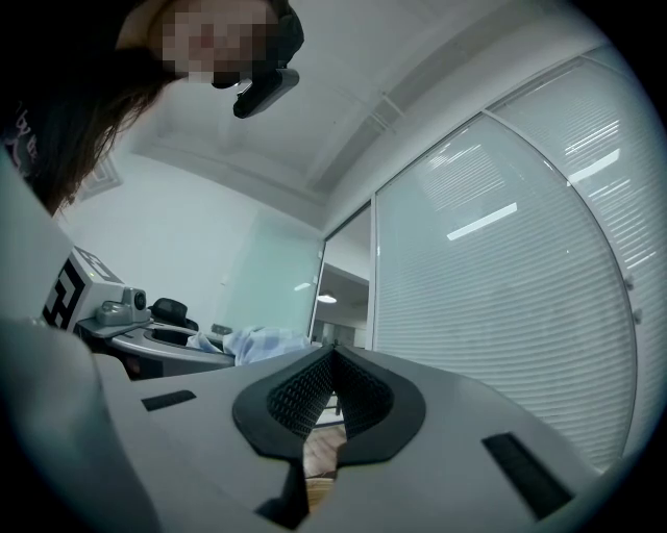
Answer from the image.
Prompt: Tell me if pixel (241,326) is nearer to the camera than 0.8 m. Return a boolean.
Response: False

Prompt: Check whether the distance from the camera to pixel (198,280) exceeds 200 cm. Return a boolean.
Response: False

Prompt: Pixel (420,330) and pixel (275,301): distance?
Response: That's roughly 129.6 cm.

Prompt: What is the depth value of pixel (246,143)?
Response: I'd estimate 180.5 cm.

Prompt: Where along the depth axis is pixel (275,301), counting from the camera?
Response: Roughly 148.4 cm.

